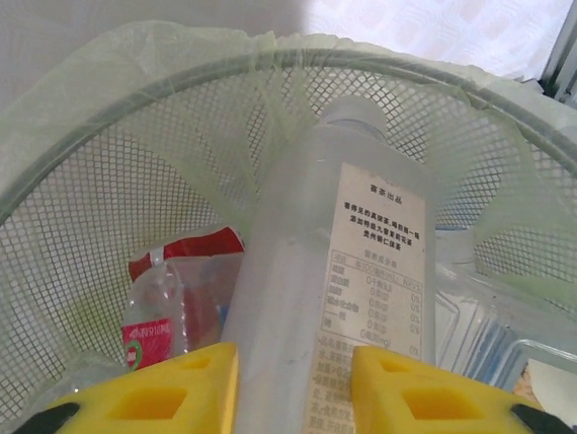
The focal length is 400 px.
[request] The spot at [186, 207] or the spot at [346, 46], which one's closer?
[reply] the spot at [346, 46]
[request] Which is nearer in depth, the spot at [63, 35] or the spot at [37, 304]?
[reply] the spot at [37, 304]
[request] quick q: the spot at [69, 126] under 10 cm from the cam?
[reply] nope
[request] Work out how far the spot at [68, 322] is from the camera's viewpoint. Roughly is fine.
[reply] around 20 cm
